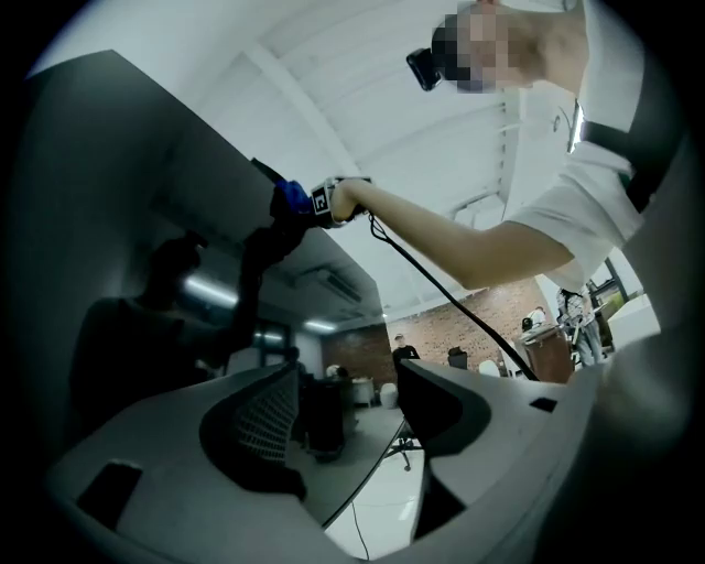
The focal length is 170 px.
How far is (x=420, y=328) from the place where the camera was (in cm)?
487.6

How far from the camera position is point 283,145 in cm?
113.9

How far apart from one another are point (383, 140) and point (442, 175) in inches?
33.30

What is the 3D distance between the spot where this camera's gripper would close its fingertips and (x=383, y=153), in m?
1.802

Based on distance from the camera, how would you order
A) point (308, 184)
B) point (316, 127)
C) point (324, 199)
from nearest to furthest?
point (324, 199) < point (316, 127) < point (308, 184)

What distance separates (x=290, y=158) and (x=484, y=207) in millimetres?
2433

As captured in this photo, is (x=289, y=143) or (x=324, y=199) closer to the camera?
(x=324, y=199)

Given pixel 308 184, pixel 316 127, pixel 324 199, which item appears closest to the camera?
pixel 324 199

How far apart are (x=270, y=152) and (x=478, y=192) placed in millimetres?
2554

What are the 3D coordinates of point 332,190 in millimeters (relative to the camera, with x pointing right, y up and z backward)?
(-40, 176, -299)

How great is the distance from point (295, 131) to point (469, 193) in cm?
221.4

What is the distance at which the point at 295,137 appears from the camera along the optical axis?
43.17 inches

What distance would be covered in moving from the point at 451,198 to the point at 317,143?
5.866 ft

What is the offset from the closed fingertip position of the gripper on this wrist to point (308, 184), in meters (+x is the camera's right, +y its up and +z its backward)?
(-0.452, 1.029, -1.412)

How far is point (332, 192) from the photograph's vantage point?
0.299 m

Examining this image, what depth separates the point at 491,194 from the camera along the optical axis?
184.5 centimetres

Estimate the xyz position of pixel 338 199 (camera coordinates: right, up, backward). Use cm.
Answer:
(-2.7, 15.2, -29.5)

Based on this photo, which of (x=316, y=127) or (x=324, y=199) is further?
(x=316, y=127)

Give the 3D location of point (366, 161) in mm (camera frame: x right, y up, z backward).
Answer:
(129, 1156, -1408)

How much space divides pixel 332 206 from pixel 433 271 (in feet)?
12.322

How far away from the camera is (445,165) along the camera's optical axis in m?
1.502

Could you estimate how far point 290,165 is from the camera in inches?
51.67

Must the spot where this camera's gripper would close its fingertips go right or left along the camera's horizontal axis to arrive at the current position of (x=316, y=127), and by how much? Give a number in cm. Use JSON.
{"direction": "left", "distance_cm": 29.6}

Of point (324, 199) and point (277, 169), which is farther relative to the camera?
point (277, 169)

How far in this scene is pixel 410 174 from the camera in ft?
5.209

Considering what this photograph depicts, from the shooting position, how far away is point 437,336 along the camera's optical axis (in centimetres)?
455.0
